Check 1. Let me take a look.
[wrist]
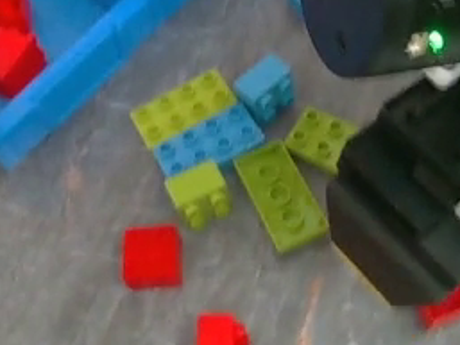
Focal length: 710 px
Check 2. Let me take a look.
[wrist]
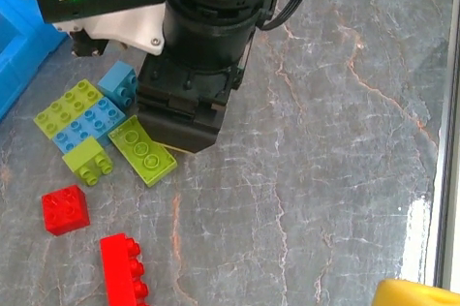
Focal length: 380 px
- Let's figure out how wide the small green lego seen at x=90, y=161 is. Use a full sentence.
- The small green lego seen at x=90, y=161 is approximately 3.0 cm in width.
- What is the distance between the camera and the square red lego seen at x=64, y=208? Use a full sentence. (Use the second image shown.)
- The distance between the lens and the square red lego seen at x=64, y=208 is 30.9 cm.
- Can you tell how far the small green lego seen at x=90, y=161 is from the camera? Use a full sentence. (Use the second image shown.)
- The distance from the camera to the small green lego seen at x=90, y=161 comes out to 31.6 cm.
